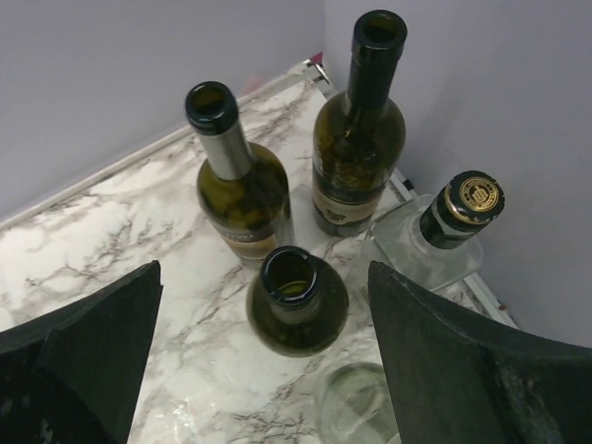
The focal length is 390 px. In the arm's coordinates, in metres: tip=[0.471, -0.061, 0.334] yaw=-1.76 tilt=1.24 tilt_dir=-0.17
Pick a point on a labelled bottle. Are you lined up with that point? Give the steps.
Labelled bottle: at (421, 238)
Going straight down, the gripper lands at: (270, 286)
Offset right in the picture ~ 0.089 m
Offset up in the picture ~ 0.041 m
Picture right, in the arm's axes = (cos(yaw), sin(yaw)) = (cos(-1.76), sin(-1.76)) = (-0.188, -0.982)
Picture up, in the arm's axes = (-sin(yaw), cos(yaw)) = (0.982, -0.188)
Move = offset right * picture right + offset up * picture up = 0.089 * (-0.188, -0.982) + 0.041 * (0.982, -0.188) = (0.024, -0.095) m
New position = tip + move = (0.471, -0.061) + (0.024, -0.095) = (0.495, -0.156) m
Distance to move = sqrt(0.024**2 + (-0.095)**2) = 0.098 m
Lined up (within 0.02 m)? 0.098 >= 0.02, so no
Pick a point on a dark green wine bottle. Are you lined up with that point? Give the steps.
Dark green wine bottle: at (298, 297)
Going straight down, the gripper lands at: (270, 286)
Offset right in the picture ~ 0.012 m
Offset up in the picture ~ -0.005 m
Picture right, in the arm's axes = (cos(yaw), sin(yaw)) = (cos(-1.76), sin(-1.76)) = (-0.188, -0.982)
Picture up, in the arm's axes = (-sin(yaw), cos(yaw)) = (0.982, -0.188)
Move = offset right * picture right + offset up * picture up = 0.012 * (-0.188, -0.982) + (-0.005) * (0.982, -0.188) = (-0.007, -0.011) m
New position = tip + move = (0.471, -0.061) + (-0.007, -0.011) = (0.464, -0.072) m
Distance to move = sqrt((-0.007)**2 + (-0.011)**2) = 0.013 m
Lined up (within 0.02 m)? 0.013 < 0.02, so yes
